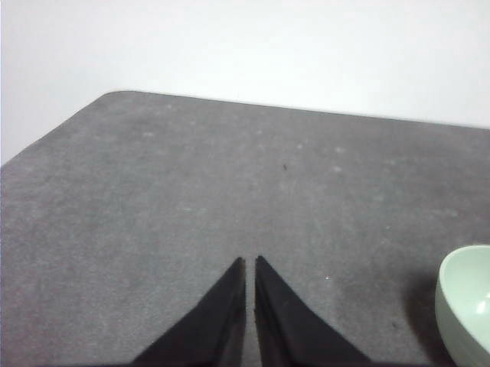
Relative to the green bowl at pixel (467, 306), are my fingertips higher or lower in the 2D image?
Higher.
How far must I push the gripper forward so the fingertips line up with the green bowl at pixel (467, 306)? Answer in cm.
Approximately 12.5 centimeters.
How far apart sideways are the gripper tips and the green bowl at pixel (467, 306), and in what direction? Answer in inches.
6.9 inches to the right.
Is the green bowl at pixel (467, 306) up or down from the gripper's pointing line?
Down.
